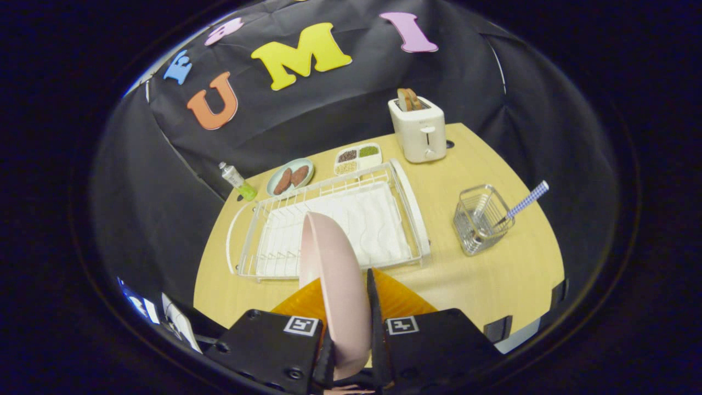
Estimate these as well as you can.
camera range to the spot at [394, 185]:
17.1 in
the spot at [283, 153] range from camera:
30.3 in
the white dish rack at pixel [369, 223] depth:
15.0 in
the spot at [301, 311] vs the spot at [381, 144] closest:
the spot at [301, 311]
